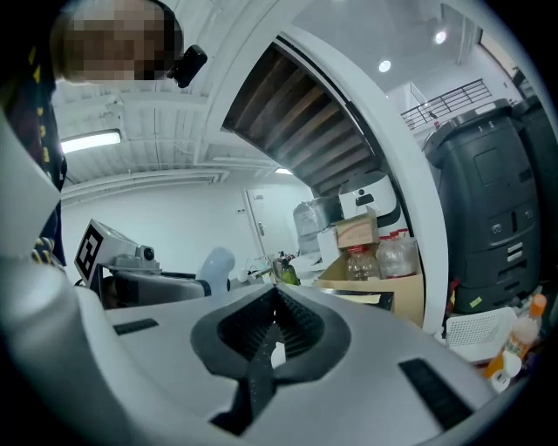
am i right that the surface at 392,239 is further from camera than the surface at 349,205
No
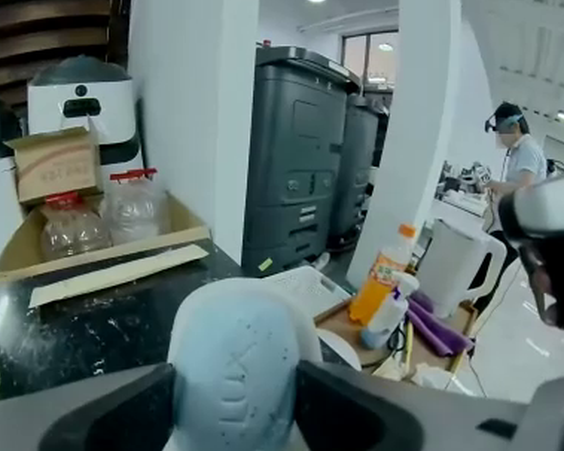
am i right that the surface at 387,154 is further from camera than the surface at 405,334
Yes
